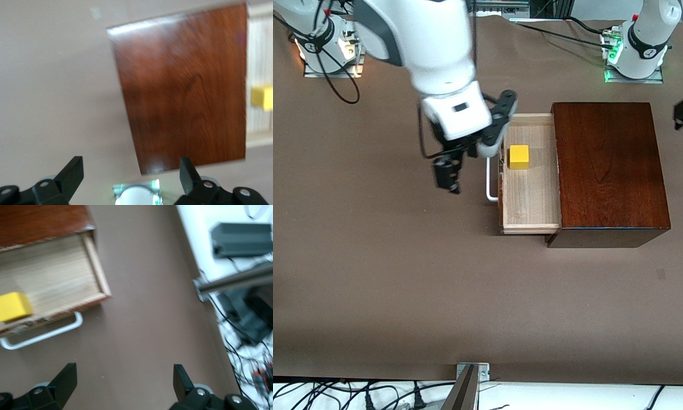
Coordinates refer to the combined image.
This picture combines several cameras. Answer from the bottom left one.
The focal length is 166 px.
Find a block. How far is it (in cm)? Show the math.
Pixel: (15, 306)
Edges: (9, 292), (17, 319)
Apparent size = sqrt((17 - 9)**2 + (319 - 292)**2) = 28 px
Actual size ~ 5.6 cm
Distance from the camera = focal length * actual size / apparent size = 166 * 5.6 / 28 = 33.2 cm
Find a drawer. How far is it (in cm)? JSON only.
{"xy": [55, 273], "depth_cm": 39.0}
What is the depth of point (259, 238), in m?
0.634
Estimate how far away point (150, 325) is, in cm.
57.4
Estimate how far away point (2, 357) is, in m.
0.467
